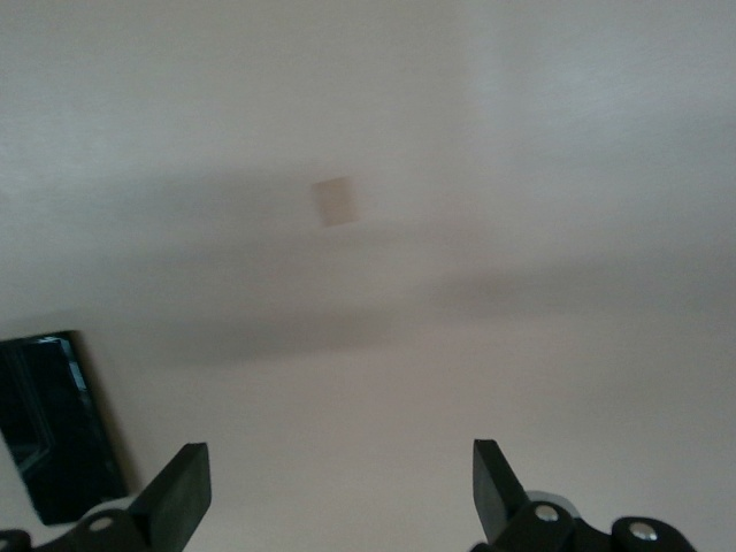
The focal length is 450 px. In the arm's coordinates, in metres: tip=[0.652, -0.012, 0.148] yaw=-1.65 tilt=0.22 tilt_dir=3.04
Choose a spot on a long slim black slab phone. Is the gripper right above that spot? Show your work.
Long slim black slab phone: at (53, 424)
Going straight down, the gripper lands at: (357, 302)
Error right in the image ≈ -0.231 m
Error up in the image ≈ -0.091 m
Image right, in the arm's axes = (cos(yaw), sin(yaw)) = (cos(-1.65), sin(-1.65)) = (-0.079, -0.997)
Image up, in the arm's axes = (-sin(yaw), cos(yaw)) = (0.997, -0.079)
Move = error right × image right + error up × image up = -0.231 × (-0.079, -0.997) + (-0.091) × (0.997, -0.079) = (-0.072, 0.237) m
Target = tip + move = (0.652, -0.012) + (-0.072, 0.237) = (0.580, 0.225) m
Length of the move = √((-0.072)² + 0.237²) = 0.248 m
Lined up (within 0.02 m)? 0.248 ≥ 0.02, so no
